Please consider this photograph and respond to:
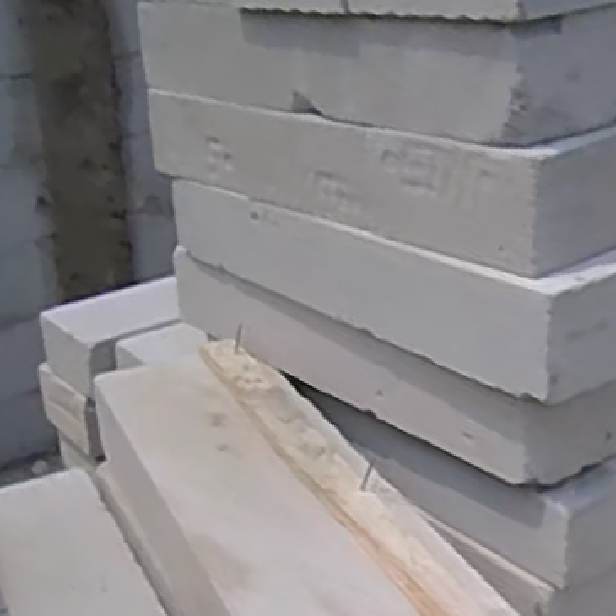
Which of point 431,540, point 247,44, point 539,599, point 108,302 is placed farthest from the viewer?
point 108,302

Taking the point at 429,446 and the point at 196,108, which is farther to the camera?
the point at 196,108

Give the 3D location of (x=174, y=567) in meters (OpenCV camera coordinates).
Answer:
(-0.127, 0.249, 1.045)

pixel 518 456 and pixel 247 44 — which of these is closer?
pixel 518 456

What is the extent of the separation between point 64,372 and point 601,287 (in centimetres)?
111.9

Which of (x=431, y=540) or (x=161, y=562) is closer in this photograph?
(x=431, y=540)

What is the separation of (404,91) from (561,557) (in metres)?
0.436

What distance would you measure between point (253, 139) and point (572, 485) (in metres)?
0.480

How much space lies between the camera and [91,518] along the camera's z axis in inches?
46.18

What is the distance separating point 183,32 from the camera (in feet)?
4.076

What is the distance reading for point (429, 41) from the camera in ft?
3.068

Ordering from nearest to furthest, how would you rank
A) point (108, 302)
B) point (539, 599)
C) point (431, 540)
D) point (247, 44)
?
point (431, 540) < point (539, 599) < point (247, 44) < point (108, 302)

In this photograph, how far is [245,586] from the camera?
2.905 ft

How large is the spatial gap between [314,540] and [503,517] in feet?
0.708

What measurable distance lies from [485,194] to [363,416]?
32.8 centimetres

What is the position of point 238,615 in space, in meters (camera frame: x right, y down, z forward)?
(-0.054, 0.238, 0.850)

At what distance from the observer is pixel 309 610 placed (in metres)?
0.846

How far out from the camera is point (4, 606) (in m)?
1.055

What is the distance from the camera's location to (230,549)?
36.87 inches

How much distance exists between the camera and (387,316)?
1.077m

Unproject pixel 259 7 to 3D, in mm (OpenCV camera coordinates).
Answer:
(-49, -294, 1099)

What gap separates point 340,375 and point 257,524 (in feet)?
0.814

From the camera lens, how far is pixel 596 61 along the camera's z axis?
91.6cm
